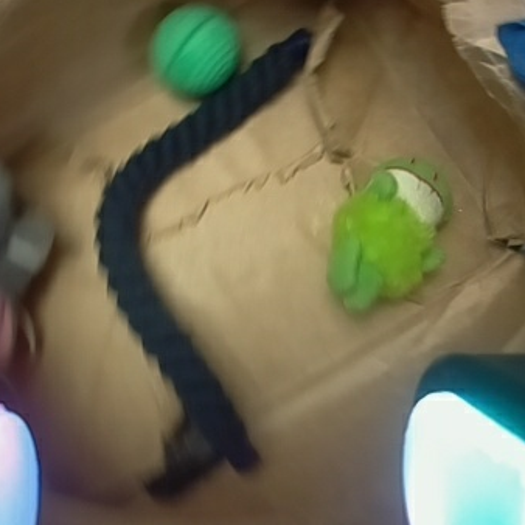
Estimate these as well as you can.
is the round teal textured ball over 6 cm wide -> No
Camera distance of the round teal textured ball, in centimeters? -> I'd say 23.1 cm.
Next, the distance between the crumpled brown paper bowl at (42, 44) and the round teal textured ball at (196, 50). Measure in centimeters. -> My estimate is 7.0 cm.
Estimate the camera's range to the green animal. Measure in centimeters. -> I'd say 20.6 cm.
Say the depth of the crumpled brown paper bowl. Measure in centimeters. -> It's about 23.0 cm away.
